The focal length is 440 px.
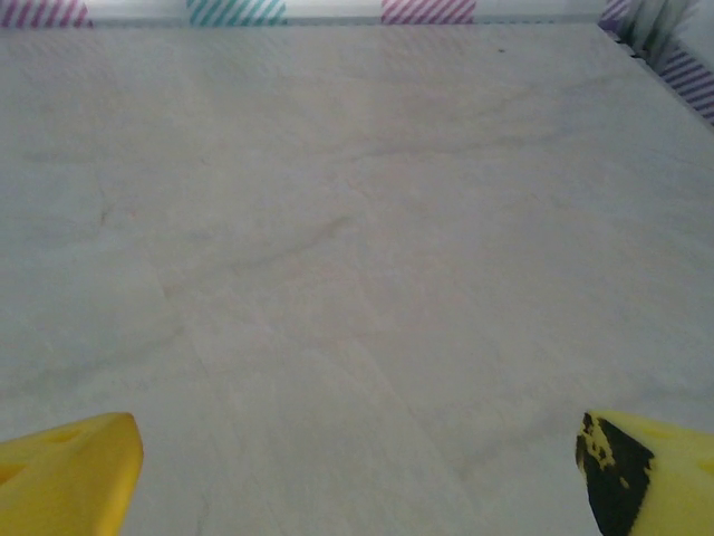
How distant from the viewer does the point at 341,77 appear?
0.319 m

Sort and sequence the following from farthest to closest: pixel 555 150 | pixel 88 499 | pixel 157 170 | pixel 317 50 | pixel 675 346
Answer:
pixel 317 50 > pixel 555 150 > pixel 157 170 > pixel 675 346 > pixel 88 499

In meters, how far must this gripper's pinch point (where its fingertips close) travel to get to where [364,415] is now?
0.065

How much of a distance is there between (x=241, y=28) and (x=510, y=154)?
0.858 feet

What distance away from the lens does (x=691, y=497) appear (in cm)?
6.4

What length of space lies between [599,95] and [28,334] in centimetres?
36.8

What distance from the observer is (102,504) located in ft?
0.267

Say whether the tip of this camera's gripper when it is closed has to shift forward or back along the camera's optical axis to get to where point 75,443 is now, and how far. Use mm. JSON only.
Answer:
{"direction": "back", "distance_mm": 17}

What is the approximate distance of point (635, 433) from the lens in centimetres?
7.7

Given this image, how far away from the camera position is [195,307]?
184 mm

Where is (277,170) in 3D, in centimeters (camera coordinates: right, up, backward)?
(-4.2, 5.6, -24.7)

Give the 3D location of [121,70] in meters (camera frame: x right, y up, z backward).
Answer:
(-0.170, 0.146, -0.320)

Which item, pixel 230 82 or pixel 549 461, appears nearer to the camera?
pixel 549 461

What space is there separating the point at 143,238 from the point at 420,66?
0.792 feet

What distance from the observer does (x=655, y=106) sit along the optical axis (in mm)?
303

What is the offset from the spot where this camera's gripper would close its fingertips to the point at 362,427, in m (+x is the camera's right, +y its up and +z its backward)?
(0.002, -0.020, -0.060)

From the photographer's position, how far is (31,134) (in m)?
0.265

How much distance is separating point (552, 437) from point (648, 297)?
0.286 feet

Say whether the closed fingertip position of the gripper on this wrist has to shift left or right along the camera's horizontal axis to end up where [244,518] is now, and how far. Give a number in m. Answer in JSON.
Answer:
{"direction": "left", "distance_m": 0.034}

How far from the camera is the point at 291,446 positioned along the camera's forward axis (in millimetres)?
148

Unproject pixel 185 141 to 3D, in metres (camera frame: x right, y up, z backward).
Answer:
(-0.100, 0.077, -0.263)

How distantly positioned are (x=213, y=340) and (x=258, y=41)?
0.925 feet

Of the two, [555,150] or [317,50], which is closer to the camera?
[555,150]

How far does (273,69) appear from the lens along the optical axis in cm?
32.5

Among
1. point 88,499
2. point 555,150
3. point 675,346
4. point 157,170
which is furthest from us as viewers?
point 555,150

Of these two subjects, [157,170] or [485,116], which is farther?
[485,116]

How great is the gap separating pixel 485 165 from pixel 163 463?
0.217 m
